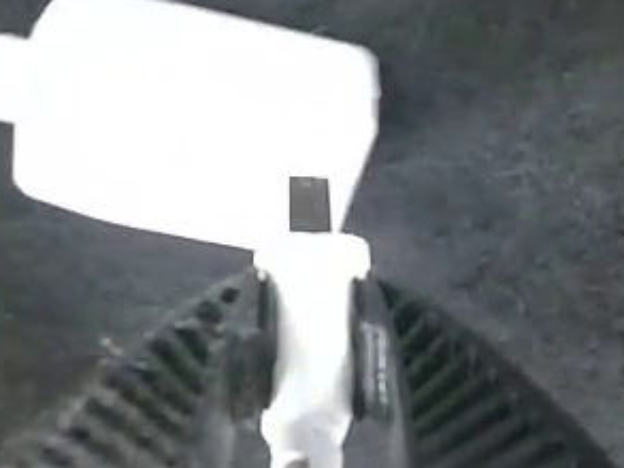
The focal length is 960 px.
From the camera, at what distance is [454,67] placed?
149 mm

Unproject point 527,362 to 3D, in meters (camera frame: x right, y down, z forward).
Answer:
(0.043, 0.026, 0.195)

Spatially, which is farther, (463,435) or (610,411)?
(610,411)

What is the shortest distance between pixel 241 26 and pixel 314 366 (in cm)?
5.0

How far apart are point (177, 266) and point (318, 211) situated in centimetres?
5.5

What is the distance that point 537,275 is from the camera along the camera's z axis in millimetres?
178

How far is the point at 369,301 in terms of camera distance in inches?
4.89

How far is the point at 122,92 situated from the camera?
136 mm

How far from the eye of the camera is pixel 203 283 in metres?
0.183

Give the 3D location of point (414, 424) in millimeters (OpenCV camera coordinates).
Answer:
(11, 20, 104)

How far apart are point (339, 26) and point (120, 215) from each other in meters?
0.044

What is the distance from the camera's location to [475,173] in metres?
0.163

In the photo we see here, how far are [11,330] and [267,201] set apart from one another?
7.7 centimetres

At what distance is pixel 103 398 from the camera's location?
0.106 meters

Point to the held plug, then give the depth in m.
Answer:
(305, 400), 0.122 m

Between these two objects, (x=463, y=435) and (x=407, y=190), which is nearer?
(x=463, y=435)

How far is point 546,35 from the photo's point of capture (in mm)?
144

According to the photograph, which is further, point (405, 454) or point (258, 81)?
point (258, 81)
